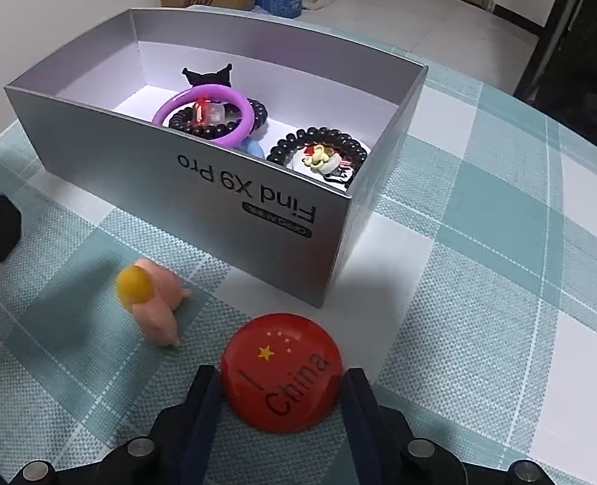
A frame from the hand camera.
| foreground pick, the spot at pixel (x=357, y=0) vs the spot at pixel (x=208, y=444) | the spot at pixel (x=208, y=444) |
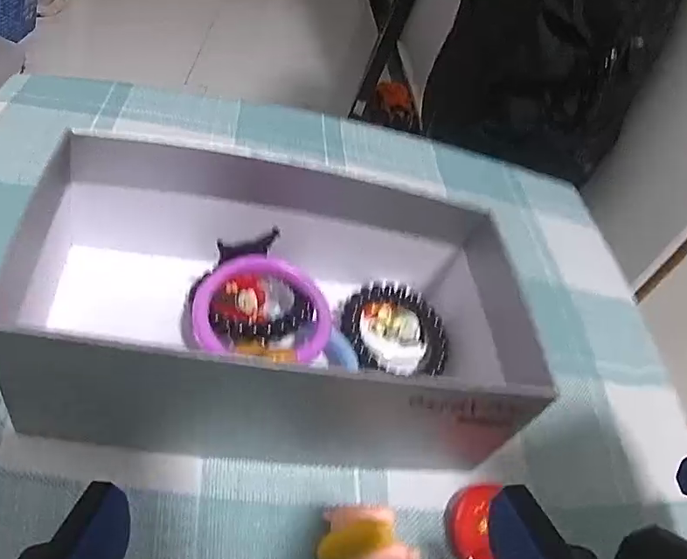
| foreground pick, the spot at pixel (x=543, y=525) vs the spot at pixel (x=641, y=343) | the spot at pixel (x=543, y=525) |
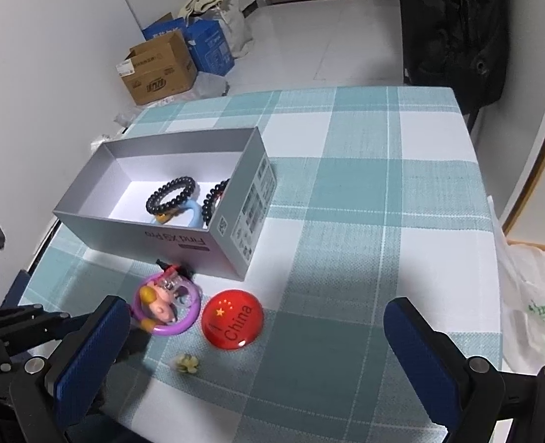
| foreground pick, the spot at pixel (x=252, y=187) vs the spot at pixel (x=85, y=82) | the spot at pixel (x=252, y=187) |
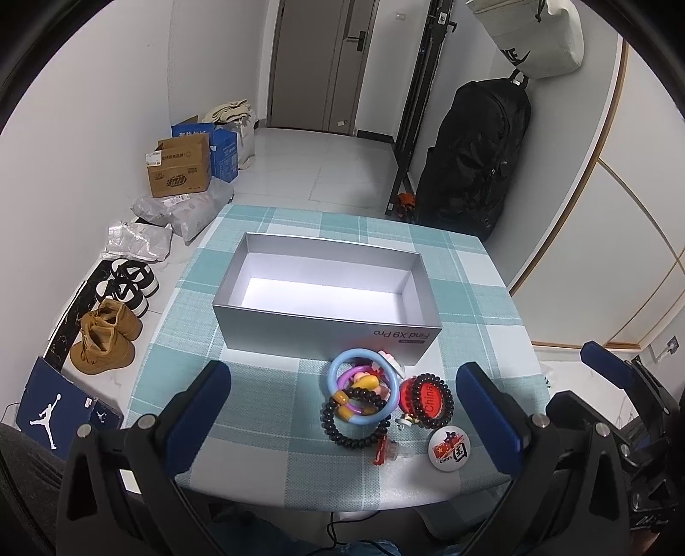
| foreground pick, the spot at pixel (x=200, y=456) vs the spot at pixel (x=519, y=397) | the spot at pixel (x=200, y=456) |
